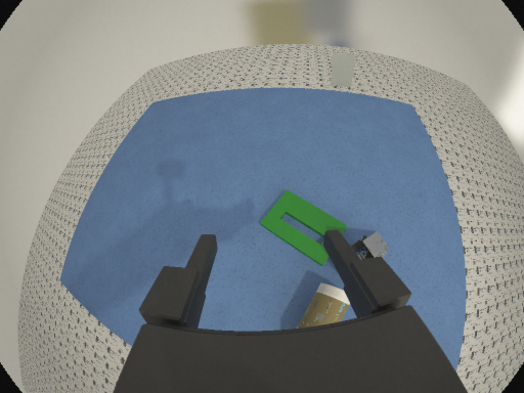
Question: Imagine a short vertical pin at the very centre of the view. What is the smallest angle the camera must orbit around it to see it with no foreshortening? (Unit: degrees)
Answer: 59°.

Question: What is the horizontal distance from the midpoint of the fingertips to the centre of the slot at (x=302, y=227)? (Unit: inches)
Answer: 3.2 inches.

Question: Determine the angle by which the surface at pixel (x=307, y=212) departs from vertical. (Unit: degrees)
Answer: 90°.

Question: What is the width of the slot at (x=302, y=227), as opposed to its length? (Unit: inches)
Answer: 0.7 inches.

